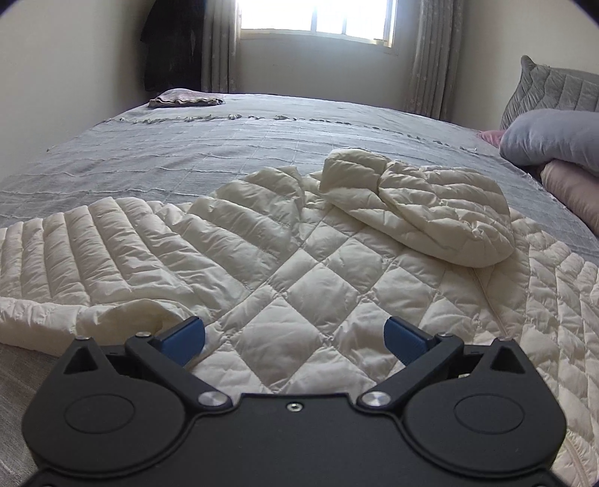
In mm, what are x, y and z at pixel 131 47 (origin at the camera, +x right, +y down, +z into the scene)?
(-1187, -1512, 1353)

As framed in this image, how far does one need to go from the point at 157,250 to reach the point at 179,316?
0.08 meters

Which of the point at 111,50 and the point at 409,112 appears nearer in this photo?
the point at 111,50

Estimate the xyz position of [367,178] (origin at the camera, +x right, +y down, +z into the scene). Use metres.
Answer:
(0.083, -0.083, 0.294)

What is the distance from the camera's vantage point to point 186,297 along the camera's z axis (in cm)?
16.4

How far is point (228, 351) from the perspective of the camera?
0.465 ft

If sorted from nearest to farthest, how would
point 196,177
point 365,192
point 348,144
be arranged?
point 365,192 < point 196,177 < point 348,144

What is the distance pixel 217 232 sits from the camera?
0.727ft

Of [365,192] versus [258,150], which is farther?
[258,150]

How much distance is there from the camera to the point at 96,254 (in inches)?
7.30

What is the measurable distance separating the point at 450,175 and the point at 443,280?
19.0cm

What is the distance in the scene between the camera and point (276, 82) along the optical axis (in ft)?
6.73

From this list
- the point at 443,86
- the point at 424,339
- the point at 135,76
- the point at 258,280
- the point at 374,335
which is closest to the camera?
the point at 424,339

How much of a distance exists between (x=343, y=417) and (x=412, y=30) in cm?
273.3

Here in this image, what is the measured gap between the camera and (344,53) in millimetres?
1886

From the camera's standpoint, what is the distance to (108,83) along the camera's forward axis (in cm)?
128.9

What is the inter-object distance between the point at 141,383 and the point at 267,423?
0.04 m

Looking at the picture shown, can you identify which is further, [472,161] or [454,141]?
[454,141]

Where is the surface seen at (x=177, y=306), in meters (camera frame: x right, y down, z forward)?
(-0.068, 0.032, 0.152)

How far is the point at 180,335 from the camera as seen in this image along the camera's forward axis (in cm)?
11.0

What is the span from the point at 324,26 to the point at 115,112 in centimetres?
185.6

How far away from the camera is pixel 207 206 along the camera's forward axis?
10.10 inches

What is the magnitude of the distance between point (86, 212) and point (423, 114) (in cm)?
251.2
